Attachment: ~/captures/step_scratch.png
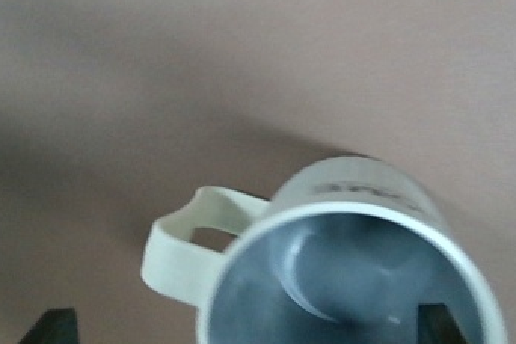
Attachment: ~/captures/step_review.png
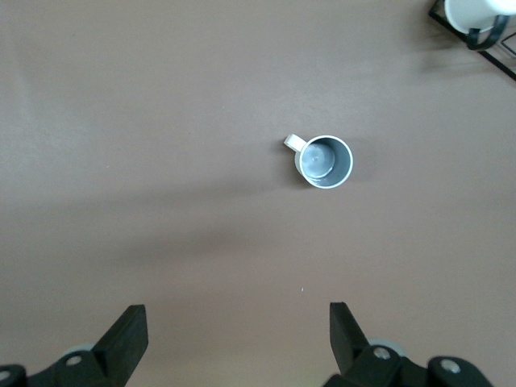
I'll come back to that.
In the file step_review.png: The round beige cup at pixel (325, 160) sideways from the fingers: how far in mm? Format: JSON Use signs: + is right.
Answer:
{"right_mm": 133}
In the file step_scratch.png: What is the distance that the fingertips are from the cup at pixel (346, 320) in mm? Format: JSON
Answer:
{"answer_mm": 91}
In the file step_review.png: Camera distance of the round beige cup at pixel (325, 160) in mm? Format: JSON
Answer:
{"answer_mm": 568}
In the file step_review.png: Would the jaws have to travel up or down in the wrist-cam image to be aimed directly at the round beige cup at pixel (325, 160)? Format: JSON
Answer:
{"answer": "up"}
